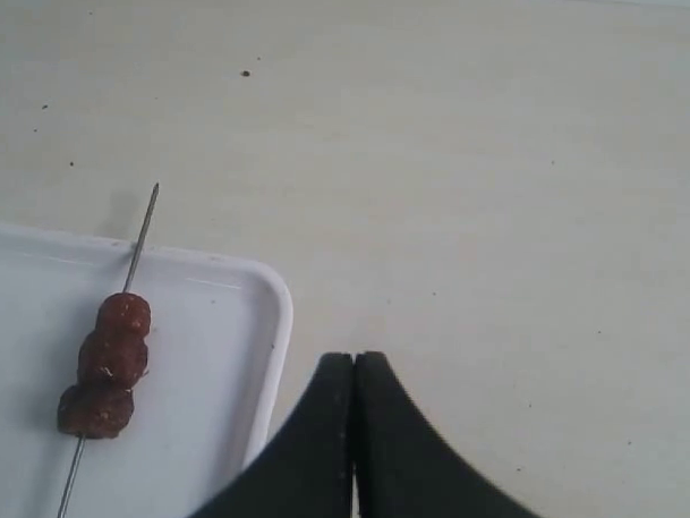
### distance from the surface at (211, 133) to the surface at (423, 434)?
A) 75 mm B) 144 mm C) 274 mm
C

### From where this photo was taken, how far away is the surface at (405, 160)?
A) 165 mm B) 1133 mm C) 596 mm D) 314 mm
D

### What depth does the camera see the surface at (423, 434) at?
A) 123 mm B) 85 mm
B

### Would you say the surface at (423, 8) or the surface at (110, 115) is farther from the camera?
A) the surface at (423, 8) B) the surface at (110, 115)
A

### What is the distance between the surface at (423, 8) and the surface at (405, 160), measured point to point?
A) 140 mm B) 245 mm
A

### Which is closer to the camera if you compare the surface at (211, 133) and the surface at (79, 387)?
A) the surface at (211, 133) B) the surface at (79, 387)
B

### What's the straight distance from the surface at (110, 115) over to the surface at (374, 76)?
A) 91 mm B) 161 mm
B

### More than 200 mm between the camera and the surface at (374, 76)?
A) No B) Yes
B

